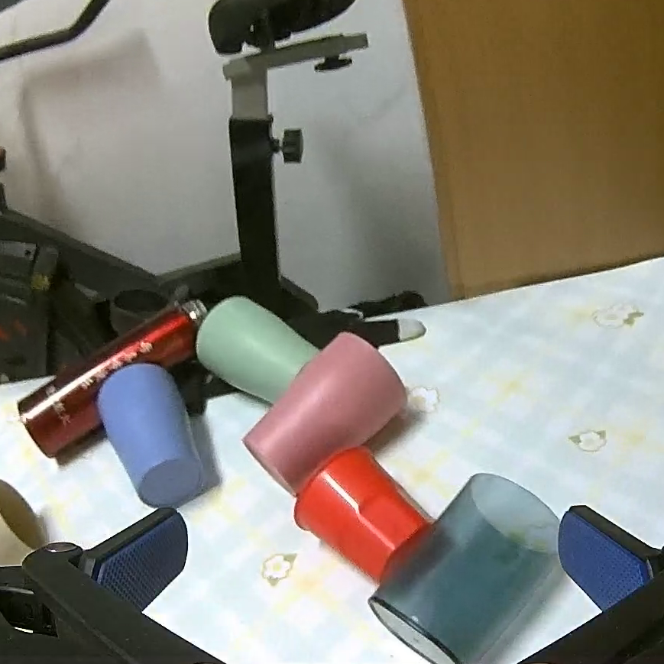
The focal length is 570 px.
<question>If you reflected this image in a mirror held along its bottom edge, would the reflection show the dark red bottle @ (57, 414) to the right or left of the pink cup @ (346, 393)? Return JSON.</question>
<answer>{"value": "left"}</answer>
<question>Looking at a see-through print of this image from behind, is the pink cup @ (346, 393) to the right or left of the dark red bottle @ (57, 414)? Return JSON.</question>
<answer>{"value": "left"}</answer>
